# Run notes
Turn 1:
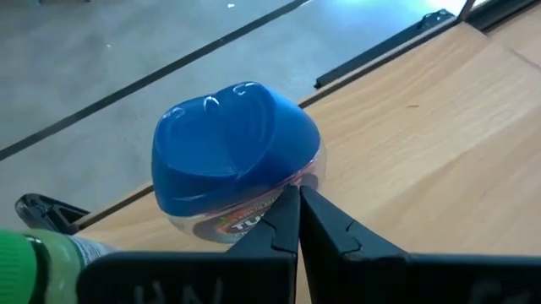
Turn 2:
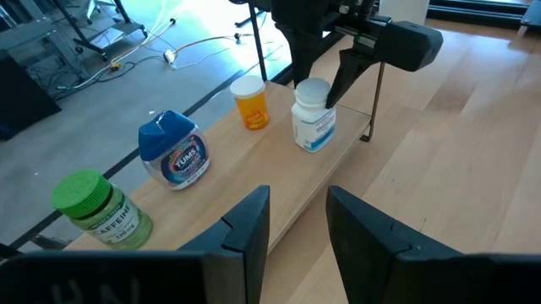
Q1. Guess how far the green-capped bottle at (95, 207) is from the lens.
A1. 231 millimeters

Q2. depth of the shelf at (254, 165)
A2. 352 millimeters

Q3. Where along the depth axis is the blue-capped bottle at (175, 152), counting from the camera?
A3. 282 millimeters

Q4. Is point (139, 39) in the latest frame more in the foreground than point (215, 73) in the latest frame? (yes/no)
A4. no

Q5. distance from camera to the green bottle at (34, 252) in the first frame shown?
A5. 94 millimeters

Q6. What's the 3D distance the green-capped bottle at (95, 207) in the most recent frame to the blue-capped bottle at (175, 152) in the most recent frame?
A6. 86 millimeters

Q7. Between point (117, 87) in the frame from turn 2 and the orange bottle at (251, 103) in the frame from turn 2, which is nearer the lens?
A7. the orange bottle at (251, 103) in the frame from turn 2

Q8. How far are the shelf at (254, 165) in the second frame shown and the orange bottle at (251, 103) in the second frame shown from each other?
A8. 79 millimeters

